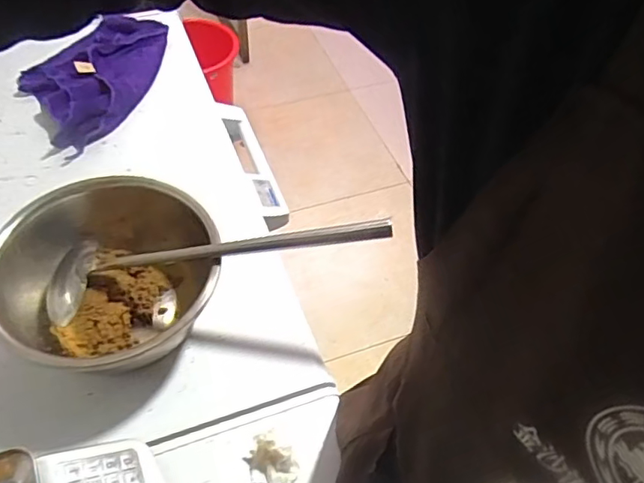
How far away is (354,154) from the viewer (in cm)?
226.1

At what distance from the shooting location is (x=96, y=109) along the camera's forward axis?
1.024 meters

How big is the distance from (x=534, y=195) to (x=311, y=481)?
1.754ft

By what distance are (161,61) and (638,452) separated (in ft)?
3.616

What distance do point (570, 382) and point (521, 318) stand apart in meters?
0.036

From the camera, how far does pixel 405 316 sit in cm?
183.1

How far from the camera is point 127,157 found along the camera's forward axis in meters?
1.005

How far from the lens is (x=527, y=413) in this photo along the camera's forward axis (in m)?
0.280

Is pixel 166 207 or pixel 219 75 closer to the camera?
pixel 166 207

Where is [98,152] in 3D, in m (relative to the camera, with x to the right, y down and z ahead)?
(-0.401, -0.159, 1.000)

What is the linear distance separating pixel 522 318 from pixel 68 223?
72.2 centimetres

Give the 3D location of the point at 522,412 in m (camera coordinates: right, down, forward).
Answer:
(0.100, 0.086, 0.282)

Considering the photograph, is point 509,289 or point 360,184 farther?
point 360,184

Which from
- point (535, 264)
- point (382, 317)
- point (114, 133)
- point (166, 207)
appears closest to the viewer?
point (535, 264)

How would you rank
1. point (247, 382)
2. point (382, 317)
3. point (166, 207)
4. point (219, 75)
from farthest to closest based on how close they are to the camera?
point (219, 75)
point (382, 317)
point (166, 207)
point (247, 382)

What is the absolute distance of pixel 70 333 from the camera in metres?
0.739

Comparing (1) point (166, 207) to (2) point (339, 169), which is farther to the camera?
(2) point (339, 169)

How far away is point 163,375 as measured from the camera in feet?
2.444

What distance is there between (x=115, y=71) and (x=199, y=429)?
2.380ft

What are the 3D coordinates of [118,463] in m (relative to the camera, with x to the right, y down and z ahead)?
(-0.230, 0.250, 0.631)

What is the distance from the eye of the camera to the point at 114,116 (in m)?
1.054

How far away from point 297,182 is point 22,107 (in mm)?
1178

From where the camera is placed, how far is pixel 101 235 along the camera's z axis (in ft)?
2.863
